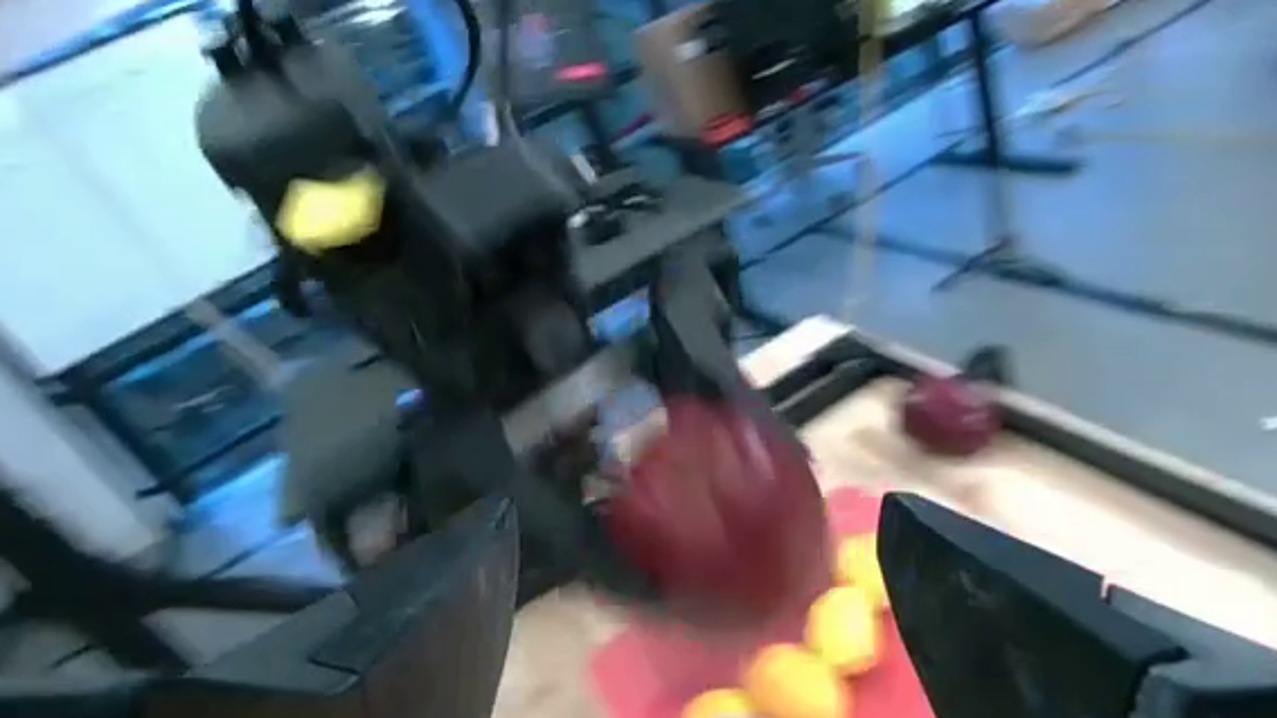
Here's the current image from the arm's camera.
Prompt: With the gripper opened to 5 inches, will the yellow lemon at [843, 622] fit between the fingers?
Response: Yes

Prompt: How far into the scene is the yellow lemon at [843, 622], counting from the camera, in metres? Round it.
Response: 0.51 metres

